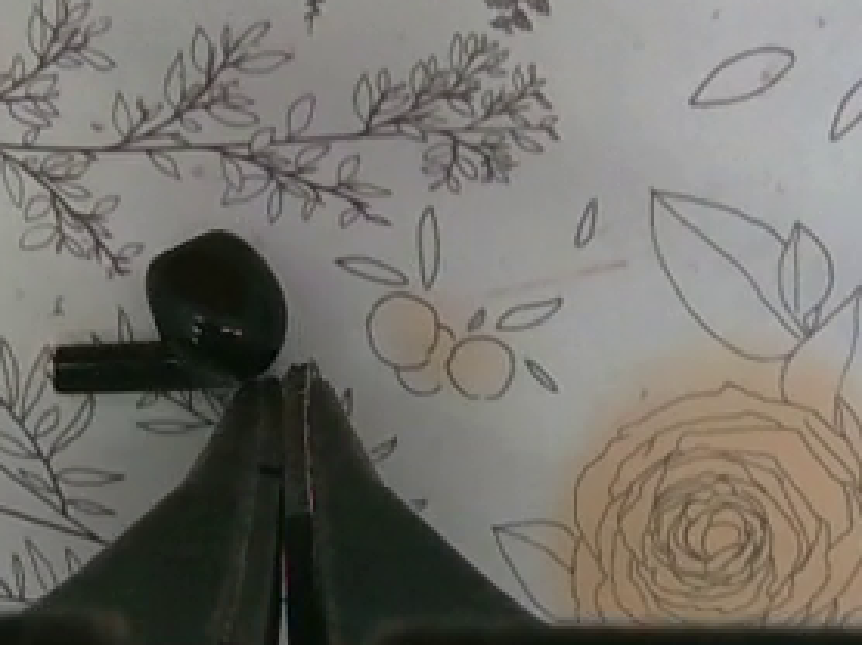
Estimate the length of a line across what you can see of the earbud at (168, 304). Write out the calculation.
Real size ~ 1.7 cm
Edges: (167, 254), (171, 390)
Apparent size = sqrt((171 - 167)**2 + (390 - 254)**2) = 136 px
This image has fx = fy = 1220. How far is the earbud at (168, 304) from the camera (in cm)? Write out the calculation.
Distance from the camera = focal length * real size / apparent size = 1220 * 1.7 / 136 = 15.2 cm
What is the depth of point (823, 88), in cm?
14.1
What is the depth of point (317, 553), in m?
0.091
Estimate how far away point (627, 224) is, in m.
0.146
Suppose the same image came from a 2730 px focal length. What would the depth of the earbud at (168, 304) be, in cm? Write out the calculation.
Distance from the camera = focal length * real size / apparent size = 2730 * 1.7 / 136 = 34.1 cm
